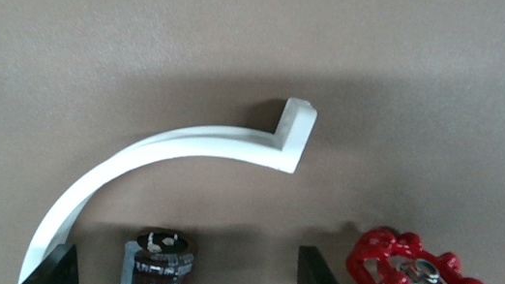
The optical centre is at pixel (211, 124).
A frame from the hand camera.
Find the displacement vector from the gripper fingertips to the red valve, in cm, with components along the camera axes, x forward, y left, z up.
(-3.0, -8.5, 0.5)
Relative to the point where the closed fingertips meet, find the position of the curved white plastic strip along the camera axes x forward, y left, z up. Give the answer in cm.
(-2.3, -3.6, 5.2)
